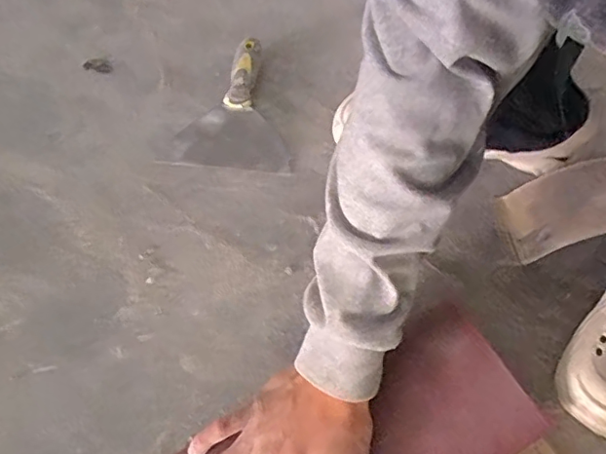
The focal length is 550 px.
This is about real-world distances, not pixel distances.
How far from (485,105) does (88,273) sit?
379 millimetres

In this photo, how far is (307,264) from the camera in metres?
0.527

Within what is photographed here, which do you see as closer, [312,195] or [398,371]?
[398,371]

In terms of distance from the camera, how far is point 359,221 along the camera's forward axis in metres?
0.354

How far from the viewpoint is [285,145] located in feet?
1.991

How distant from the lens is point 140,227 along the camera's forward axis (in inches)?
21.40

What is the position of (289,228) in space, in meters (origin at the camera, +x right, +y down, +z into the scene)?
(-0.014, 0.001, 0.554)

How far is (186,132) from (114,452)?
1.106 ft

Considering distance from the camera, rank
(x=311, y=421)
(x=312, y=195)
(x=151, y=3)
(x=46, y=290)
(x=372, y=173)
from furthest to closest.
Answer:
(x=151, y=3) > (x=312, y=195) > (x=46, y=290) > (x=311, y=421) > (x=372, y=173)

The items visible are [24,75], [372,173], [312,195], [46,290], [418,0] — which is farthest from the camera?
[24,75]

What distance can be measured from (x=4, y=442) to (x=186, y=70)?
0.447 meters

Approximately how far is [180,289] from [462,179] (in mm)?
276

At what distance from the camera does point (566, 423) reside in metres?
0.449

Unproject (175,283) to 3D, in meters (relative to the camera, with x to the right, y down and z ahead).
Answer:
(-0.118, 0.052, 0.510)

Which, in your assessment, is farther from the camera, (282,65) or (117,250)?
(282,65)

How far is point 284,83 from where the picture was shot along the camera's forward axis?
0.650 meters

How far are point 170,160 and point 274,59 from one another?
0.612ft

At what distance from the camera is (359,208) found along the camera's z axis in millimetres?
348

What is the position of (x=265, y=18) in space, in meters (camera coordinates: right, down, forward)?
(-0.051, -0.281, 0.733)

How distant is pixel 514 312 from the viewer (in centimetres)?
50.6

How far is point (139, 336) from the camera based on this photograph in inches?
18.84

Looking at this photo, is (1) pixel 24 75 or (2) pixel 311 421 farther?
(1) pixel 24 75

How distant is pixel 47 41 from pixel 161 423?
19.66 inches
